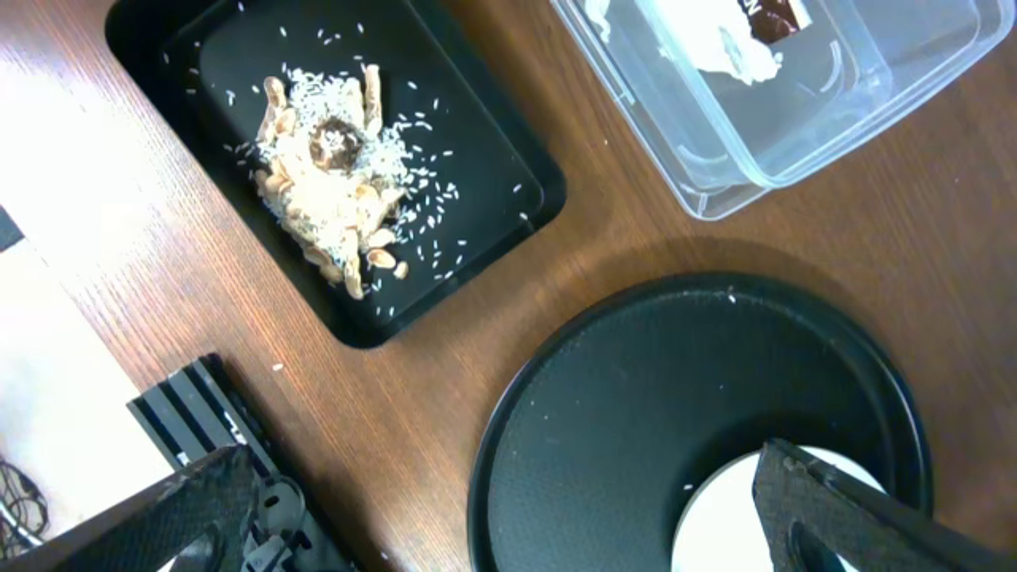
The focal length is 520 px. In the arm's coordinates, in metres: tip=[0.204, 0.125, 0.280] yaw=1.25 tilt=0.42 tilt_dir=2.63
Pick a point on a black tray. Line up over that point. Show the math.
Black tray: pixel (711, 364)
Going straight down, the gripper lands at: (476, 316)
Gap right in the image ~ 0.183 m
Gap up in the image ~ -0.037 m
Image right, in the arm's axes = (cos(yaw), sin(yaw)) = (cos(1.25), sin(1.25)) = (0.315, 0.949)
Image up, in the arm's axes = (-sin(yaw), cos(yaw)) = (-0.949, 0.315)
Move = gap right * image right + gap up * image up = 0.183 * (0.315, 0.949) + (-0.037) * (-0.949, 0.315) = (0.093, 0.162) m
Target = tip + move = (0.204, 0.125) + (0.093, 0.162) = (0.297, 0.287) m
Length of the move = sqrt(0.093**2 + 0.162**2) = 0.187 m
Lined up already (within 0.02 m)? 0.187 >= 0.02, so no
